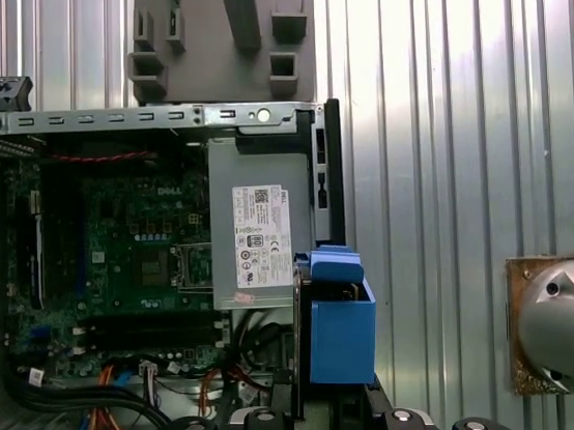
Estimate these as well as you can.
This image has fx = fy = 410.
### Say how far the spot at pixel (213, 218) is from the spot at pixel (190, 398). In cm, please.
About 23.8 centimeters apart.

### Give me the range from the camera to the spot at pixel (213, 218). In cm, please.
The camera is 31.6 centimeters from the spot at pixel (213, 218).

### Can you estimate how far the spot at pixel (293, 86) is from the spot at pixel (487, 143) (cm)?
Close to 23.7 centimeters.

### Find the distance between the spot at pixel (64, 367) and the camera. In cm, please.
Its depth is about 44.7 centimeters.

